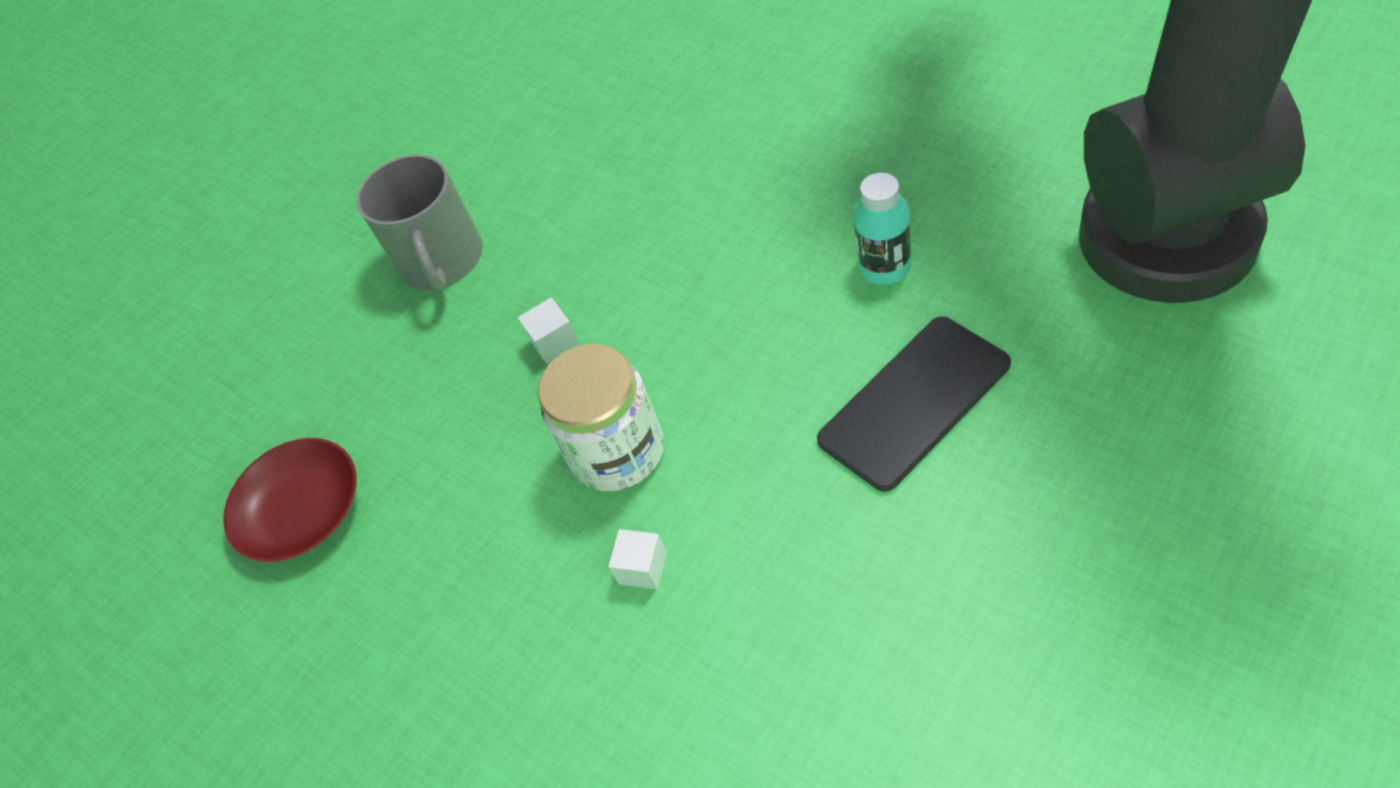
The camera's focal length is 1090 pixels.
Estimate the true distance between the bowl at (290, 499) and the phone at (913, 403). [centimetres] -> 52.4 cm or so.
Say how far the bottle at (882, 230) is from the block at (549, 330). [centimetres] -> It's about 29.2 cm.
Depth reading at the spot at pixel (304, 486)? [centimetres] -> It's roughly 92.6 cm from the lens.
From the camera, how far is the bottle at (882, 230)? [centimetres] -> Roughly 88.4 cm from the viewpoint.
